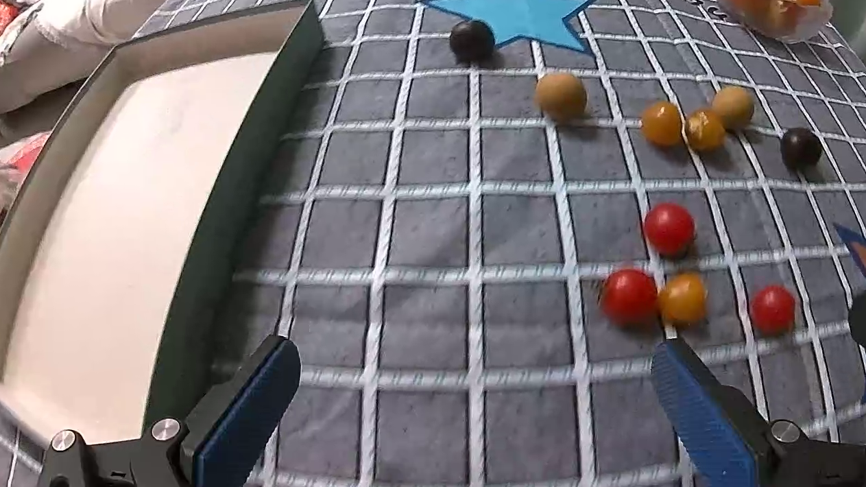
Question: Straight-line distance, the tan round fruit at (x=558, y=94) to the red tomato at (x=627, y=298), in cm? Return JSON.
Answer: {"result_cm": 10.7}

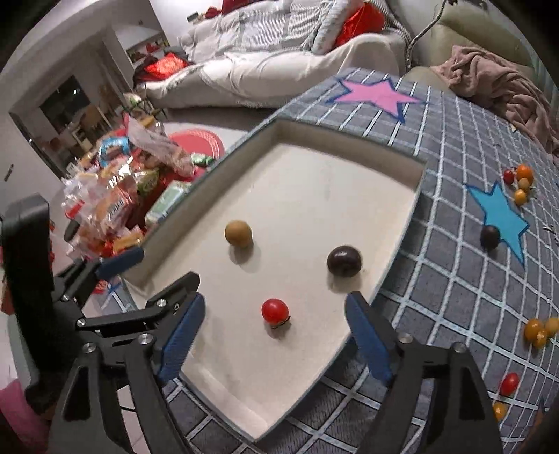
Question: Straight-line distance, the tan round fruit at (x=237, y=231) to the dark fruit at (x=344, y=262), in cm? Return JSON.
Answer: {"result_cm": 9.5}

